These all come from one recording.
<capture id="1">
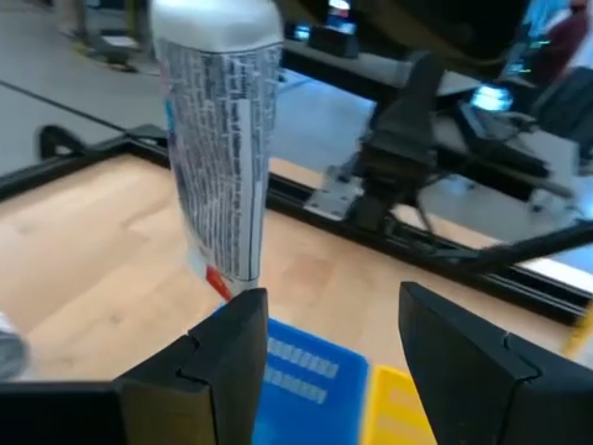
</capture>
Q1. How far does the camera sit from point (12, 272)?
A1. 34.0 centimeters

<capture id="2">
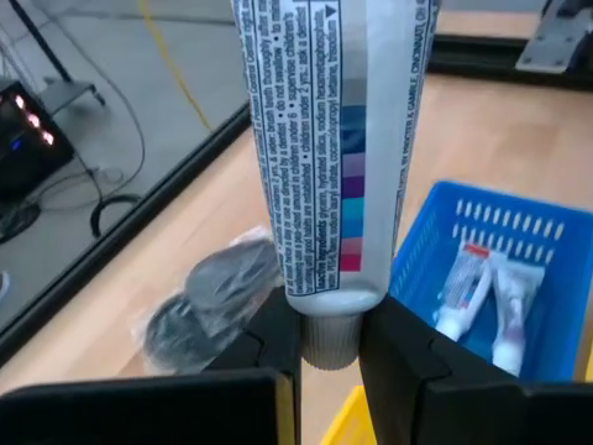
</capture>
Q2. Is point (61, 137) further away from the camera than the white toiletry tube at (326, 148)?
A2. yes

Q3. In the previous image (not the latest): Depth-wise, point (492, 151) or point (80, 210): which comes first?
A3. point (80, 210)

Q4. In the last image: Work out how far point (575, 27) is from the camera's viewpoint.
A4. 48.2 centimeters

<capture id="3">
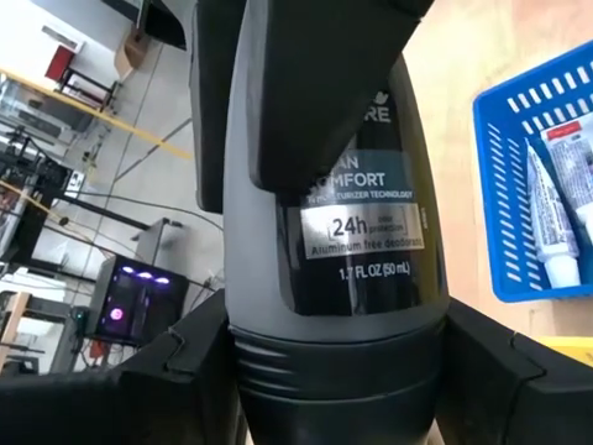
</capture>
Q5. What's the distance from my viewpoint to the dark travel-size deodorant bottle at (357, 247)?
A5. 6.7 centimeters

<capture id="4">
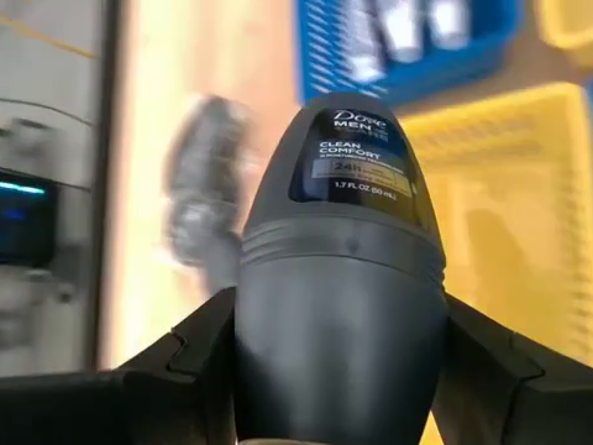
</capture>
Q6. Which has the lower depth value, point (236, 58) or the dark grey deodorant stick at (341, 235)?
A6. the dark grey deodorant stick at (341, 235)

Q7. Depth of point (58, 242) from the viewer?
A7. 229.7 centimeters

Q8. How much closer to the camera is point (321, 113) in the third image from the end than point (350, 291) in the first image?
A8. 38.2 centimeters

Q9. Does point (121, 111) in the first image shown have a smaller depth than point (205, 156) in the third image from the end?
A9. no

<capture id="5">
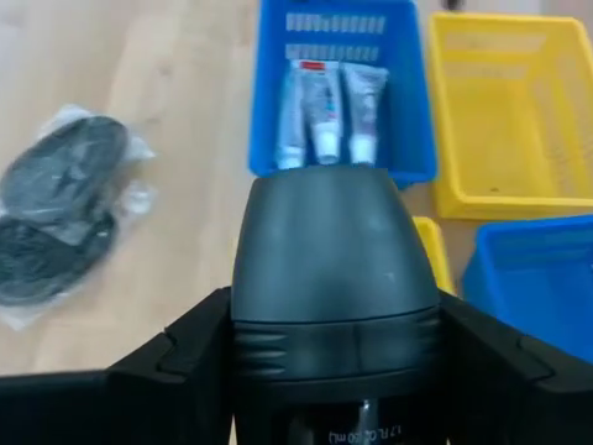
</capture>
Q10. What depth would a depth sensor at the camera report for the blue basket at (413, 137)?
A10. 26.7 centimeters

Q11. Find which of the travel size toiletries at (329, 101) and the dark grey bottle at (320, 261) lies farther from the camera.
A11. the travel size toiletries

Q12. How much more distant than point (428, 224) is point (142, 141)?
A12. 8.1 centimeters

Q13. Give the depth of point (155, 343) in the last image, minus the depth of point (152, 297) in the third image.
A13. -250.1 centimeters

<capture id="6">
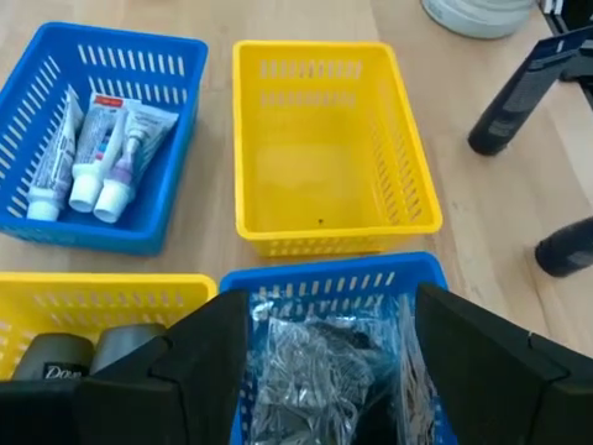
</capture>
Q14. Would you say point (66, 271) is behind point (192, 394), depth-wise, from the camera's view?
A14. yes

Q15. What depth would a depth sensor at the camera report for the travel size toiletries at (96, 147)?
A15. 26.7 centimeters

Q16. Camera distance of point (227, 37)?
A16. 36.6 centimeters

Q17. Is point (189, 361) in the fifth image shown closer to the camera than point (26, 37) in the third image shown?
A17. yes

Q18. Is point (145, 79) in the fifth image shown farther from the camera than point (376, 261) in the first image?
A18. no

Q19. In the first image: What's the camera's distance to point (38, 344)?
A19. 29.0 centimeters

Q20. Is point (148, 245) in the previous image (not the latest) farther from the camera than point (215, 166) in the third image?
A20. yes

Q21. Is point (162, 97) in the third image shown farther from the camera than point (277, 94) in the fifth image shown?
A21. yes

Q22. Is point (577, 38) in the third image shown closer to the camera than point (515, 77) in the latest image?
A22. no

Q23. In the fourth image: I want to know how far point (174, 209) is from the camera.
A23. 34.4 centimeters

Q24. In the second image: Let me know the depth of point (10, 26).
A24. 304.3 centimeters

